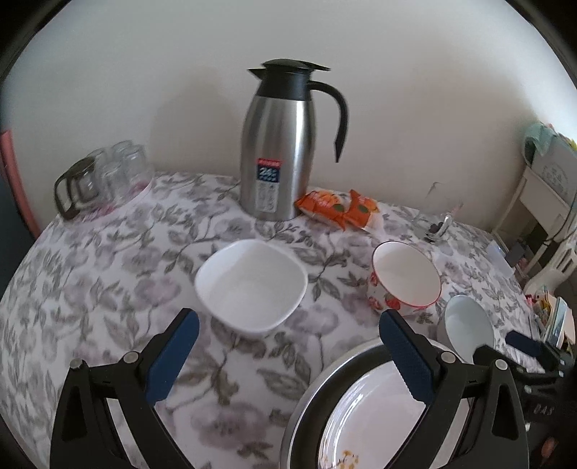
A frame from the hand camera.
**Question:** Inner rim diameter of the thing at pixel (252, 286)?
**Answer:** around 10.5 cm

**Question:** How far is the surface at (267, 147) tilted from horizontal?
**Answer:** around 72 deg

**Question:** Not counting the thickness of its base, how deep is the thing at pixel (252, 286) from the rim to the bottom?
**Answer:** around 5.7 cm

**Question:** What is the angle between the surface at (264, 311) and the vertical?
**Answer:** around 86 deg

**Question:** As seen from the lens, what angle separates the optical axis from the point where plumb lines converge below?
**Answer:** around 48 deg

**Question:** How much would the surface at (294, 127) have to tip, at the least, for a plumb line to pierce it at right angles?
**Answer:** around 77 deg

